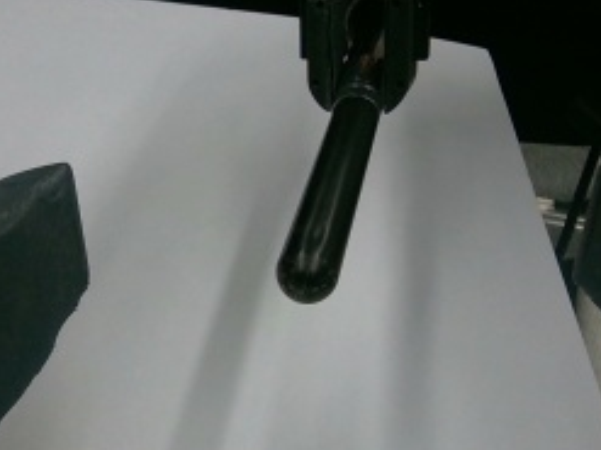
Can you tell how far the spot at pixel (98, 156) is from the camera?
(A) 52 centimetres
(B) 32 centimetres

(B)

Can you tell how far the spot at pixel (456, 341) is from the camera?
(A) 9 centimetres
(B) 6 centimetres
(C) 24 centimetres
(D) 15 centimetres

(C)

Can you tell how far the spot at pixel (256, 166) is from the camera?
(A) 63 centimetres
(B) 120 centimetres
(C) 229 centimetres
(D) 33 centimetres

(D)

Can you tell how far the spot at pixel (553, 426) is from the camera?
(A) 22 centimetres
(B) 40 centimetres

(A)

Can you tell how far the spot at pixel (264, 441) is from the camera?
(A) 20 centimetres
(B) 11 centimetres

(A)

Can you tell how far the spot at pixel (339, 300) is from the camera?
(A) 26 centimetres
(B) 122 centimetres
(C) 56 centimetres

(A)

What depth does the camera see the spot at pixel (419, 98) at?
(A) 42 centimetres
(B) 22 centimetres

(A)

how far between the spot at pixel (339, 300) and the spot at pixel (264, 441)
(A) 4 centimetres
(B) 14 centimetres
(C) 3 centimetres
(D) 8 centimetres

(D)

